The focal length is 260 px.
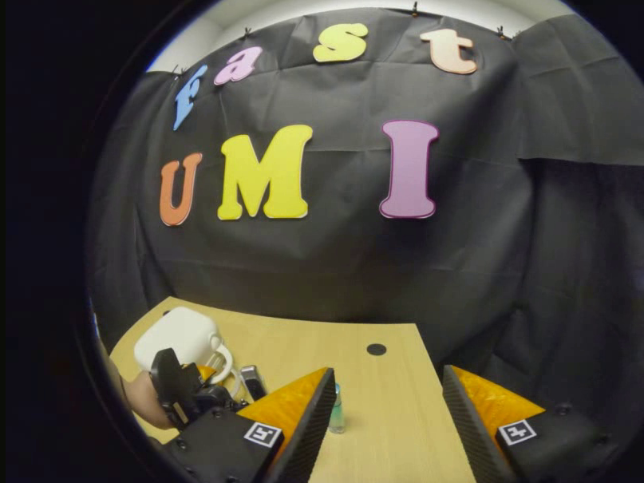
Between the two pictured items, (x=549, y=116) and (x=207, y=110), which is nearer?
(x=549, y=116)

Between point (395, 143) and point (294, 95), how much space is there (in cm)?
38.5

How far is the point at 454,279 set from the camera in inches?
28.57

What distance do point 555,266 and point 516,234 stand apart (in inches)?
6.96

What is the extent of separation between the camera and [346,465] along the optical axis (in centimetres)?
27.9

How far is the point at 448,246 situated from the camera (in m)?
0.719

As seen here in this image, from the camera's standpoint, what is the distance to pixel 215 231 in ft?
2.761

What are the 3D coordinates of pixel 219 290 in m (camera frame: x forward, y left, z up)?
(0.874, 0.372, -0.178)

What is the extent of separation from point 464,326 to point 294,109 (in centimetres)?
98.6

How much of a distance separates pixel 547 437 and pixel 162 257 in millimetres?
1149

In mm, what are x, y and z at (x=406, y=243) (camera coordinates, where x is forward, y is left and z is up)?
(738, -246, -4)

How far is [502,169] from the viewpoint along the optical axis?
65.9 cm

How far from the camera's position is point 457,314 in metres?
0.740

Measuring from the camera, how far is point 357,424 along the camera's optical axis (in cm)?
38.3

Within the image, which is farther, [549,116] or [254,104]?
[254,104]

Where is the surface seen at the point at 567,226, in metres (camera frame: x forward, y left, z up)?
(0.505, -0.683, 0.085)

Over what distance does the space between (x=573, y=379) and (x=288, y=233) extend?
1009 millimetres

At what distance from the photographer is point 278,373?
1.865 ft

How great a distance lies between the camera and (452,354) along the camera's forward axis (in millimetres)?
759

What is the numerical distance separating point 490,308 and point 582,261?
1.213ft
